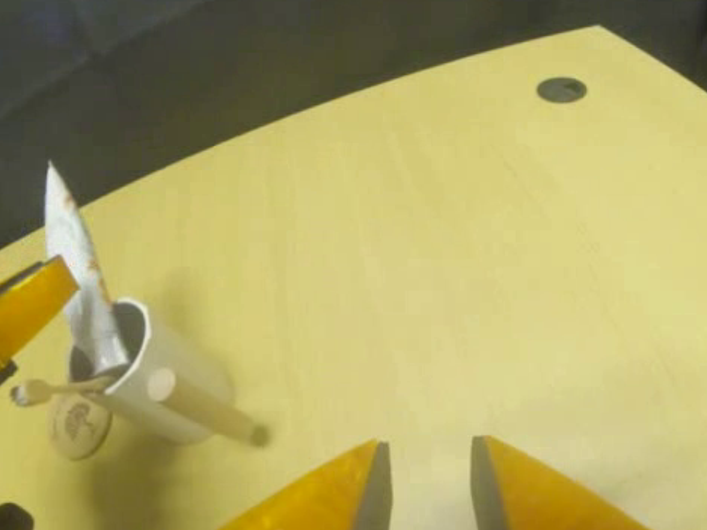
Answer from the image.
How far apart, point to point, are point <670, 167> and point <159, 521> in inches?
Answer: 20.1
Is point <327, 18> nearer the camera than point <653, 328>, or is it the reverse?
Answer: point <653, 328>
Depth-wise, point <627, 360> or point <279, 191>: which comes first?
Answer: point <627, 360>
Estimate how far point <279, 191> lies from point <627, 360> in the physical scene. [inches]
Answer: 14.6
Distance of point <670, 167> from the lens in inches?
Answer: 14.1
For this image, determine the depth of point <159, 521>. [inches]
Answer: 10.9
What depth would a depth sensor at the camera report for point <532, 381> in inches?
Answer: 11.0
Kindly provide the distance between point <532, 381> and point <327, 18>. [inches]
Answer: 20.9
